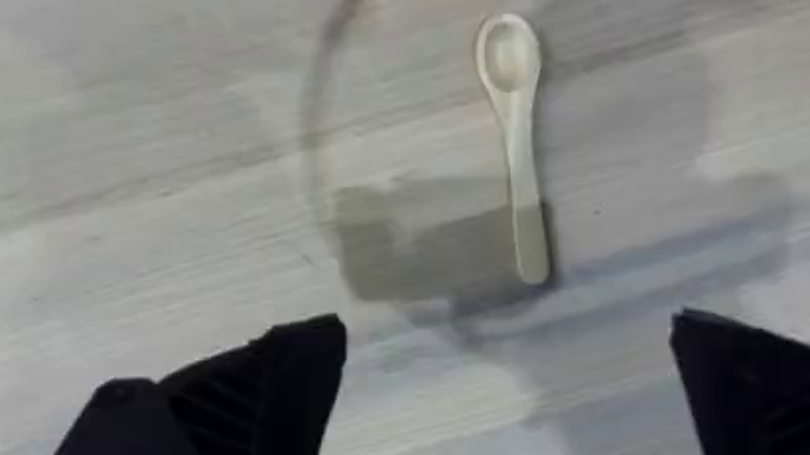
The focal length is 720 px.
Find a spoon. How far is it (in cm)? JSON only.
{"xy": [509, 60], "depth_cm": 28.6}
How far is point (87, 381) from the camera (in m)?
0.317
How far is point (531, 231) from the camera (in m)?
0.308
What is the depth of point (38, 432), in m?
0.323
